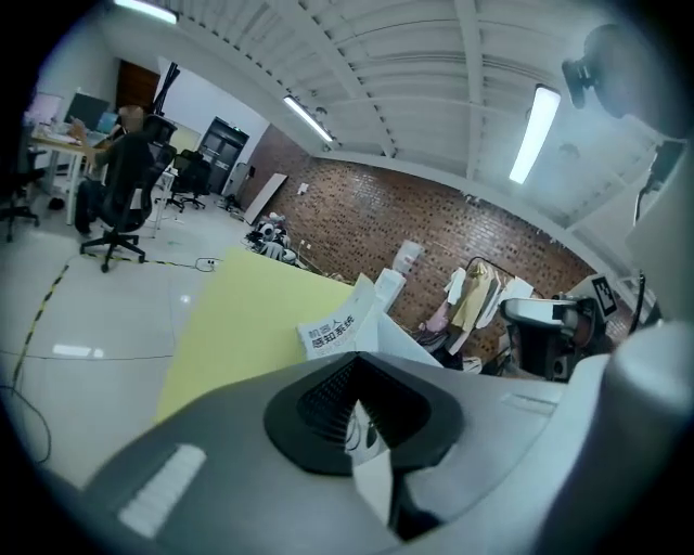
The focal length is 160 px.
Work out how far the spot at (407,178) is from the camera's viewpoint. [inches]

99.1

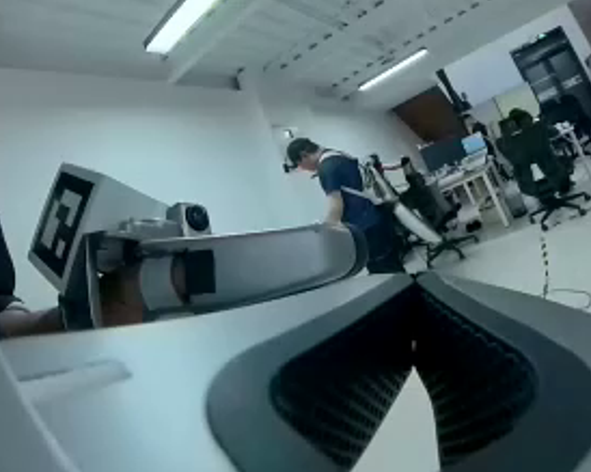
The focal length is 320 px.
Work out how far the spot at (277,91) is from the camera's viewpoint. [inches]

153.4

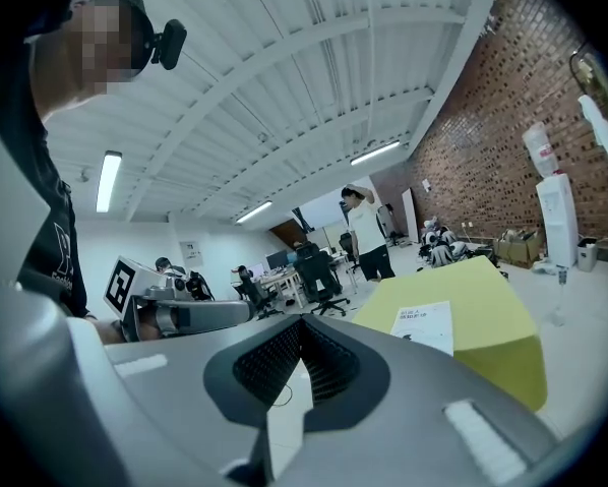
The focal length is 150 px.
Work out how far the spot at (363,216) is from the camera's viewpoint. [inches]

69.6

